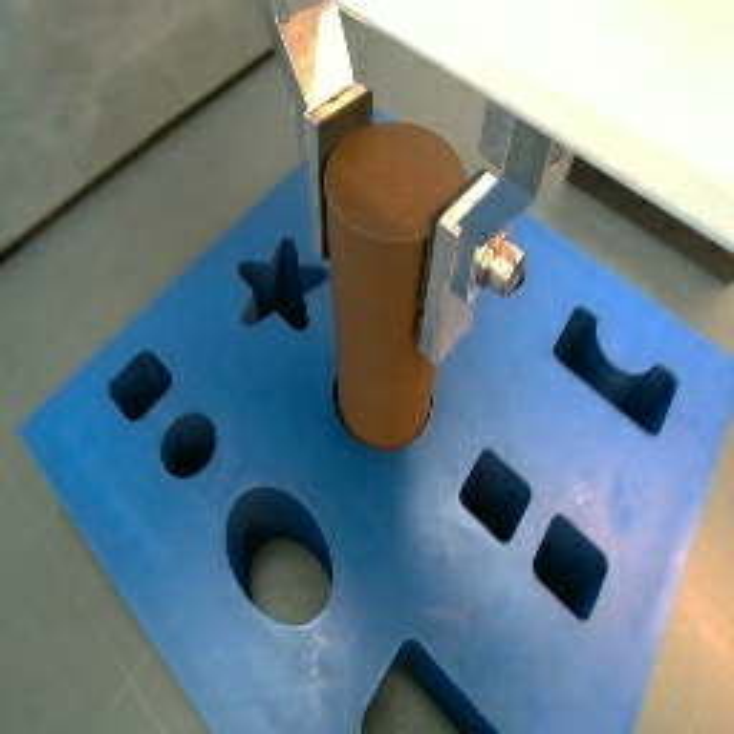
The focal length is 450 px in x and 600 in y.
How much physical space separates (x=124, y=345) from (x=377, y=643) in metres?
0.15

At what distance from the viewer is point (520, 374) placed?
0.666 feet

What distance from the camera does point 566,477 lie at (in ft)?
0.60

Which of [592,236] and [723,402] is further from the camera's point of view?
[592,236]

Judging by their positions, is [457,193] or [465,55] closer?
[465,55]

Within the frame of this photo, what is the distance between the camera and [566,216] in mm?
320

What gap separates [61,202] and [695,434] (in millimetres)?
379

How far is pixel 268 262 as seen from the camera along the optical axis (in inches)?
8.99

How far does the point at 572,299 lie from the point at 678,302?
0.404 ft

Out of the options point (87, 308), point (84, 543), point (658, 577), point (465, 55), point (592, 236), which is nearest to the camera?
point (465, 55)

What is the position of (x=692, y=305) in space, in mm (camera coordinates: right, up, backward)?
(217, 32, -289)

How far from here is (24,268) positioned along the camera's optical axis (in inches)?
11.25

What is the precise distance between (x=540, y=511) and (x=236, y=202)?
0.25 m

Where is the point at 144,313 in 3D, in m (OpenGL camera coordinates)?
(-0.102, 0.020, -0.213)

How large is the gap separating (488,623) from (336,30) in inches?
6.15

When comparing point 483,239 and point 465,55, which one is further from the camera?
point 483,239

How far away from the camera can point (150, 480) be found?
0.18 metres

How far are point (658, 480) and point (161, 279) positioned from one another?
279 mm

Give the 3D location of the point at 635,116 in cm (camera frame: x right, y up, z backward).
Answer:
(4.1, 2.8, -6.5)

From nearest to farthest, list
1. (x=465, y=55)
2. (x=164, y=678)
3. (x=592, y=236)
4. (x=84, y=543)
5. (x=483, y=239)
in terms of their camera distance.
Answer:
(x=465, y=55), (x=483, y=239), (x=164, y=678), (x=84, y=543), (x=592, y=236)

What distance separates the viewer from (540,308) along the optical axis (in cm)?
21.9

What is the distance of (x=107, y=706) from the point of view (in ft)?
0.62

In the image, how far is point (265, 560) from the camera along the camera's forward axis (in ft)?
0.71
